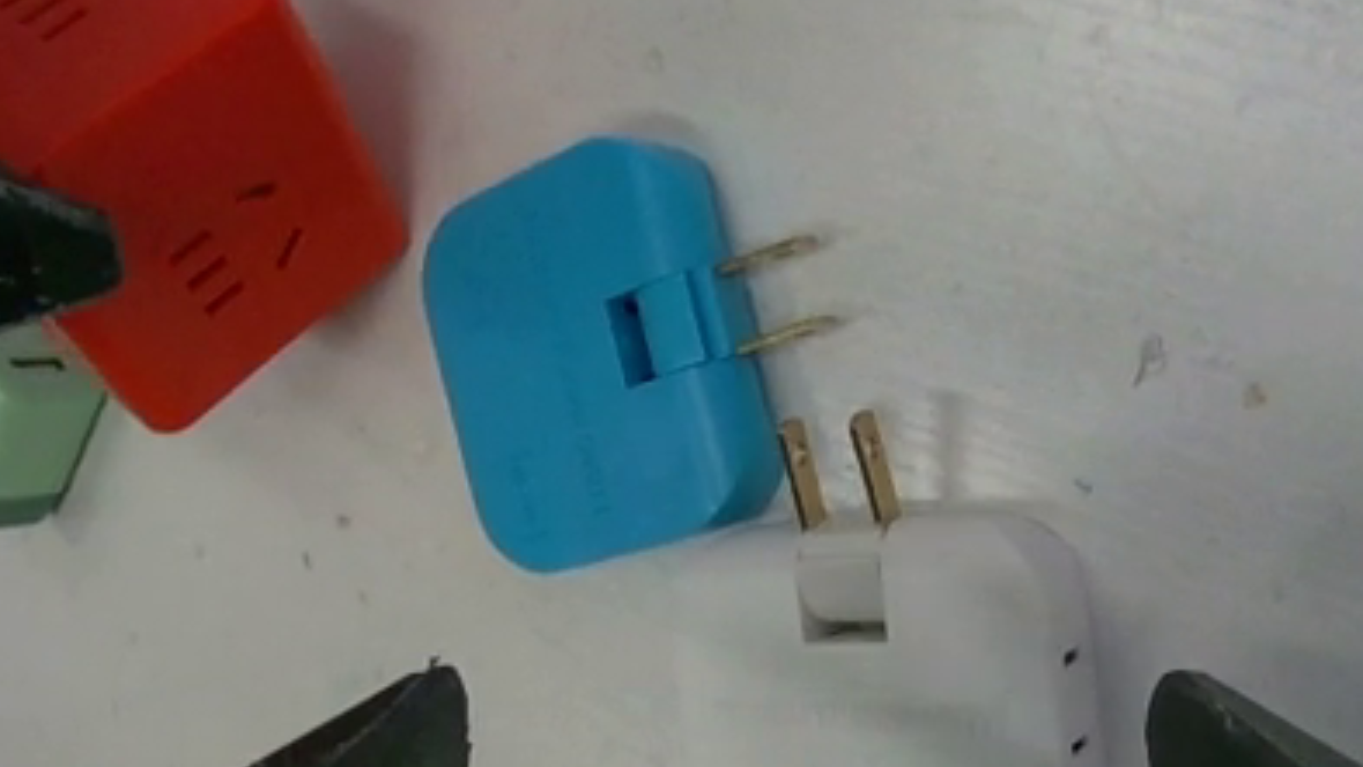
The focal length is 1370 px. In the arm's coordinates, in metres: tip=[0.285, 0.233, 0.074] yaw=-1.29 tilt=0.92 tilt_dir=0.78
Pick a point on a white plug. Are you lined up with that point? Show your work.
White plug: at (896, 737)
Spot straight below the gripper: (999, 638)
Gap right in the picture ≈ -0.016 m
Gap up in the picture ≈ -0.016 m
Picture right, in the arm's axes = (cos(yaw), sin(yaw)) = (cos(-1.29), sin(-1.29)) = (0.277, -0.961)
Picture up, in the arm's axes = (-sin(yaw), cos(yaw)) = (0.961, 0.277)
Move = gap right · picture right + gap up · picture up = -0.016 · (0.277, -0.961) + (-0.016) · (0.961, 0.277) = (-0.020, 0.011) m
Target = tip + move = (0.285, 0.233) + (-0.020, 0.011) = (0.265, 0.244) m
Distance to move = √((-0.020)² + 0.011²) = 0.023 m
Lined up (within 0.02 m)? 0.023 ≥ 0.02, so no
